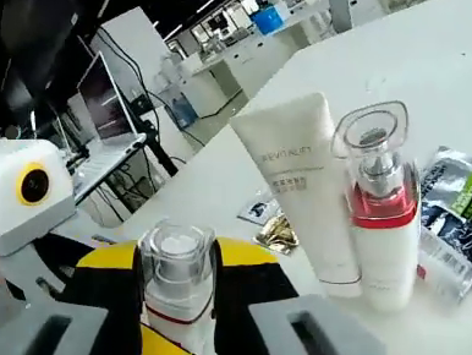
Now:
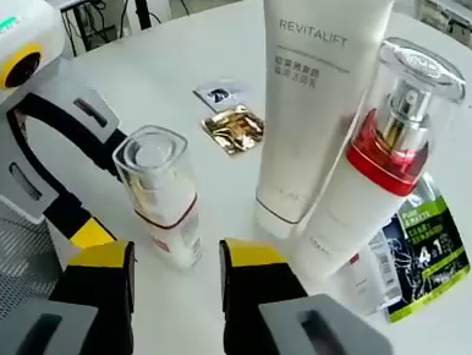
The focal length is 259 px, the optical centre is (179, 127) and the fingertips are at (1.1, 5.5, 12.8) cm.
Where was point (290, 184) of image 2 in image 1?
[334, 257]
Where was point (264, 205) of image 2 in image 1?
[327, 281]
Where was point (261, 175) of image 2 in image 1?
[311, 263]
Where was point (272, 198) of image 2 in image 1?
[329, 274]
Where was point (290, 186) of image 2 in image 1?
[335, 259]
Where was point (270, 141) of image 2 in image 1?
[302, 237]
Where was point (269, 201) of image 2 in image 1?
[329, 277]
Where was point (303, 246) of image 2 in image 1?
[370, 294]
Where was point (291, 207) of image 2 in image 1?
[346, 272]
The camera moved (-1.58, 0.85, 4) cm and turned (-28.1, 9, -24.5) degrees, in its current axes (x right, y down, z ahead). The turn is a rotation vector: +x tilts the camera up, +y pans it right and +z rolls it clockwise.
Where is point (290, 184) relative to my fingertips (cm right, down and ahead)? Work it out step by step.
Same point in image 1: (334, 257)
Lens distortion: too large to triangulate
Depth by eye ≈ 13.8 cm
Right of the camera ≈ 6.5 cm
Down from the camera ≈ 3.3 cm
Offset = (right, down, depth) − fingertips = (6.5, 3.3, 13.8) − (1.1, 5.5, 12.8) = (5.4, -2.2, 1.0) cm
Between the fingers? no
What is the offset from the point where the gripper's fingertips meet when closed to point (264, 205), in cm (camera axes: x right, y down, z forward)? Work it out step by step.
Same point in image 1: (327, 281)
Lens distortion: too large to triangulate
Depth by eye ≈ 17.1 cm
Right of the camera ≈ 6.1 cm
Down from the camera ≈ 5.5 cm
Offset = (right, down, depth) − fingertips = (6.1, 5.5, 17.1) − (1.1, 5.5, 12.8) = (5.0, 0.0, 4.3) cm
Between the fingers? no
